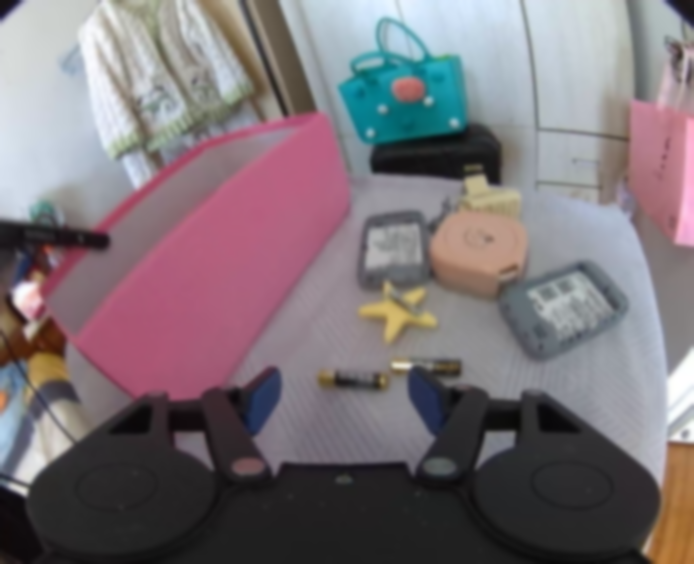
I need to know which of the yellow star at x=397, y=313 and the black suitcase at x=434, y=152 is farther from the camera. black suitcase
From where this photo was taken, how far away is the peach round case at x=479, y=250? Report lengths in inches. 8.5
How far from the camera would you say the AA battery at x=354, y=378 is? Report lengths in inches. 7.7
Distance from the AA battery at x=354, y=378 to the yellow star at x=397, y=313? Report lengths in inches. 2.1
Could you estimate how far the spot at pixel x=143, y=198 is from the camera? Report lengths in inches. 12.5
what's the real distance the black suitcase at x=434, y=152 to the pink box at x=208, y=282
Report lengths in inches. 28.9
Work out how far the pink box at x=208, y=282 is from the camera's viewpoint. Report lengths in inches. 7.8
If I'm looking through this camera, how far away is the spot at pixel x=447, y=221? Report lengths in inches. 9.7
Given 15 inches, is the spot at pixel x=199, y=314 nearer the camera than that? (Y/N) Y
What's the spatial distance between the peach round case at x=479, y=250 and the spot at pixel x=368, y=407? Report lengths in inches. 5.3
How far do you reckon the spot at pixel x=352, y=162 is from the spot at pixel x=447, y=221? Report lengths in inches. 37.3
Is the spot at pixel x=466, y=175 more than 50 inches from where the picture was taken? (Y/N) N
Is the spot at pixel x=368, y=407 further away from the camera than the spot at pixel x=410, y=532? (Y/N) Y
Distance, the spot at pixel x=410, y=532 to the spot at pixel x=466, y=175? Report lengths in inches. 33.8
